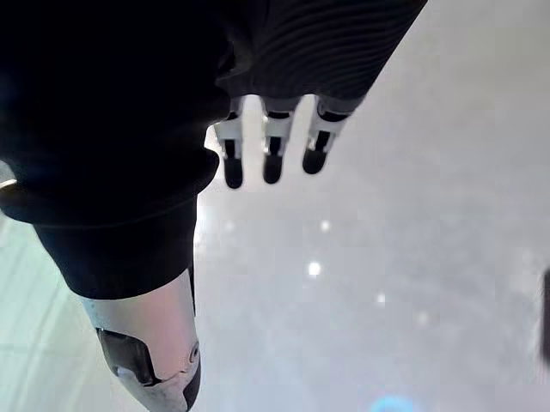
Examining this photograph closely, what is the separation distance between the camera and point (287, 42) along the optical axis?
0.170ft

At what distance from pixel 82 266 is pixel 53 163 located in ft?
0.083

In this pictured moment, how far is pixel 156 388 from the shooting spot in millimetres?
73

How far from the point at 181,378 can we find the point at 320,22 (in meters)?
0.097

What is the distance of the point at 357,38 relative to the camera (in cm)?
5.4

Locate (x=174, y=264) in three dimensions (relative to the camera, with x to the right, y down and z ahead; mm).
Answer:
(-23, 12, 64)

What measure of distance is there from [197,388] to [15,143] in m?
0.089

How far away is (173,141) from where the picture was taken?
4.8cm

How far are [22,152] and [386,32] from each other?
7.1cm

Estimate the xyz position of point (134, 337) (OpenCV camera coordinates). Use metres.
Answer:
(-0.033, 0.031, 0.065)

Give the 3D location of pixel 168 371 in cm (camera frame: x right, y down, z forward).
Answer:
(-2.8, 4.4, 7.3)

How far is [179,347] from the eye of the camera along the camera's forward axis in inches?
2.89

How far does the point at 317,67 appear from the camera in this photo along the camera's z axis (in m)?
0.062

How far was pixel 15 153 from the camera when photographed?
1.61 inches

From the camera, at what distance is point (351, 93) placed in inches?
2.90

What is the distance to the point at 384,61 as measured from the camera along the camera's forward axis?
2.69 inches

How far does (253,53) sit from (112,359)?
3.19 inches

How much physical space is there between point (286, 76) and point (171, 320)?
67 mm

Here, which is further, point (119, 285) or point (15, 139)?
point (119, 285)
